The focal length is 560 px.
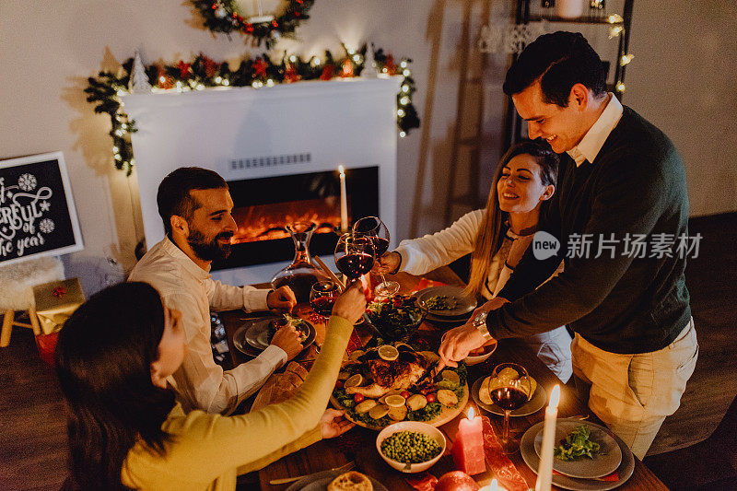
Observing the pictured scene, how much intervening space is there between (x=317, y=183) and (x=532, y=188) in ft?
6.76

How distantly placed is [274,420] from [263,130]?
106 inches

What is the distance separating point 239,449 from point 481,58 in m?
3.56

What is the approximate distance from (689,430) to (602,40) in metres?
2.85

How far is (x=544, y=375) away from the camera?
1627mm

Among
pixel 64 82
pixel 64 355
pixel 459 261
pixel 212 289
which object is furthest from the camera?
pixel 459 261

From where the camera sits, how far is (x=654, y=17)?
14.2 ft

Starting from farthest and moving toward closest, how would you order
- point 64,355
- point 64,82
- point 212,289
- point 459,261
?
1. point 459,261
2. point 64,82
3. point 212,289
4. point 64,355

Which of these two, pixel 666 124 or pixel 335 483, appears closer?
pixel 335 483

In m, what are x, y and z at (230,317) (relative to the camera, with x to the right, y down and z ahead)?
(-0.49, 0.26, 2.00)

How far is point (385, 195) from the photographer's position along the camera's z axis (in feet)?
13.2

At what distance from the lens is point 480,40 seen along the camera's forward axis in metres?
3.95

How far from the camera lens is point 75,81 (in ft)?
11.1

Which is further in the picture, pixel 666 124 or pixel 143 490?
pixel 666 124

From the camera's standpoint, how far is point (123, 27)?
3.37 m

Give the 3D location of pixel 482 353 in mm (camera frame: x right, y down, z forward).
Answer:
(335, 317, 1659)

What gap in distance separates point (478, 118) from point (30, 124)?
3.00 meters

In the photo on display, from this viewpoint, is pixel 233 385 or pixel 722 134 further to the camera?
pixel 722 134

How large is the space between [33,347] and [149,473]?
2.72m

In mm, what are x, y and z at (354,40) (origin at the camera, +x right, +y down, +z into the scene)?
(-95, -1362, 3756)

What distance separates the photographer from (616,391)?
164 centimetres

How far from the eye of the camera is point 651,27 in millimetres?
4355

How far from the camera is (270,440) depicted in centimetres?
120
